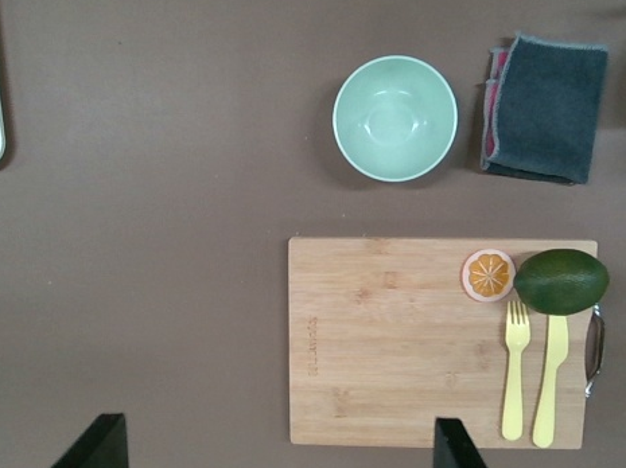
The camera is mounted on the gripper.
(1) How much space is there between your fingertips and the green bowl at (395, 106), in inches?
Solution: 17.0
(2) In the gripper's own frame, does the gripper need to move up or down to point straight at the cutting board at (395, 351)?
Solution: down
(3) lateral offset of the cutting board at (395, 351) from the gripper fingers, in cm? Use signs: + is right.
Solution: 9.7
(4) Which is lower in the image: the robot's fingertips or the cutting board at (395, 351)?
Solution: the robot's fingertips
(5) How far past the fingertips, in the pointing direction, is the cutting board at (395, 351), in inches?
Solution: 15.7
